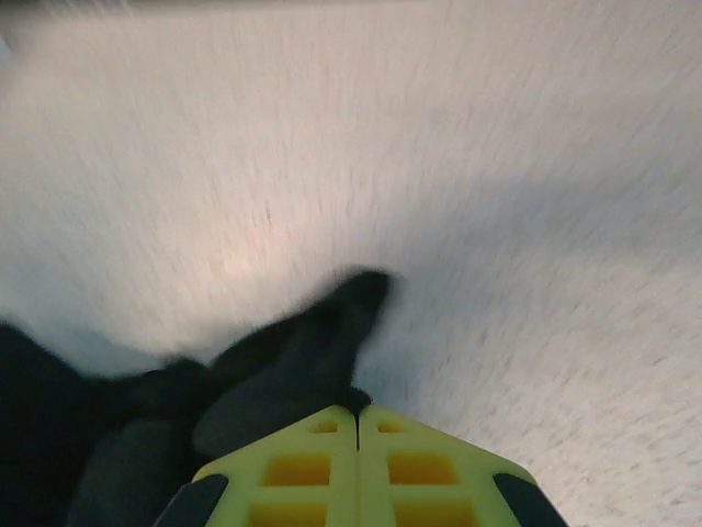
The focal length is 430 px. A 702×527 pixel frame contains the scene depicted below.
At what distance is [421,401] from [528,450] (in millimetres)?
74

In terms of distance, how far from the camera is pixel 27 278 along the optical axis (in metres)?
0.41

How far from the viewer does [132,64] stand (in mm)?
476

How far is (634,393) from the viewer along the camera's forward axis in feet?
0.91

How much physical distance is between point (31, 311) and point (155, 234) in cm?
13.5

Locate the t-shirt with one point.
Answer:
(291, 367)

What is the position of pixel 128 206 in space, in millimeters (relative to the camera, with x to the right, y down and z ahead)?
(-215, -58, 410)

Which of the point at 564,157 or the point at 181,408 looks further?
the point at 564,157

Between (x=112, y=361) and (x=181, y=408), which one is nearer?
(x=181, y=408)

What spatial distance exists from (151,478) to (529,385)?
0.24 m

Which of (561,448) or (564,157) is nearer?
(561,448)

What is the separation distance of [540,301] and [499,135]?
144 mm

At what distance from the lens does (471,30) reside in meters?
0.40

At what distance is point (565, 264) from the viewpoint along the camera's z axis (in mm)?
312

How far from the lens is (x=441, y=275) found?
32.7 cm

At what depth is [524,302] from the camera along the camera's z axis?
30.9 cm

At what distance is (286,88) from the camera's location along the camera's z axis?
0.42 meters

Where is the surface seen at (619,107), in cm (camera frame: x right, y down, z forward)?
(21.6, -13.0, 34.5)
